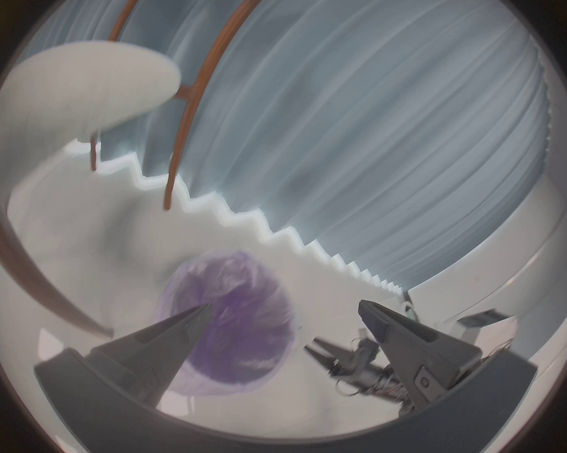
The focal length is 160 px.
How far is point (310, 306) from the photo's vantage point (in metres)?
0.68

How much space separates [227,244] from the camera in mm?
583

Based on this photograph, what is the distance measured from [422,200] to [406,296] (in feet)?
5.66

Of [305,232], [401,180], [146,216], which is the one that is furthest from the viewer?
[305,232]

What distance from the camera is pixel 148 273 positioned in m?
0.34

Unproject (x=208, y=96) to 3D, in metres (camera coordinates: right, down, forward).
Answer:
(-0.234, -0.406, 0.375)

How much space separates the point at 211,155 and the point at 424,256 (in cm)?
163.5

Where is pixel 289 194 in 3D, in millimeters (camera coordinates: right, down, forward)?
(28, -147, 709)

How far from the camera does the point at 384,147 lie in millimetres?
532

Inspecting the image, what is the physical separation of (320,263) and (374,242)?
1.182 feet

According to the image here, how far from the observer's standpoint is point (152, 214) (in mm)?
438

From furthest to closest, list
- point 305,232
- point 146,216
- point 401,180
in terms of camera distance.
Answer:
point 305,232
point 401,180
point 146,216

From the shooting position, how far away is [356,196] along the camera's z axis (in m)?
0.68

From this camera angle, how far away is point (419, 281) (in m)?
1.47

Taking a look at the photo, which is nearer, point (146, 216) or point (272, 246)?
point (146, 216)

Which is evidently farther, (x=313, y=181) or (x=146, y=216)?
(x=313, y=181)

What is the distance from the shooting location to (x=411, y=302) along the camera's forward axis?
1.57 meters

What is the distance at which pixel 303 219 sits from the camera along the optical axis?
0.85 meters

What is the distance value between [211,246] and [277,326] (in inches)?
14.34

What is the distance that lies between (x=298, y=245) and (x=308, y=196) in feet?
1.11

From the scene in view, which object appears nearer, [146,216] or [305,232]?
[146,216]

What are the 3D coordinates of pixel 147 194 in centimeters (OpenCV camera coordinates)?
(-49.9, -11.9, 45.5)

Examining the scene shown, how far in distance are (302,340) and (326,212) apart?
0.60 metres
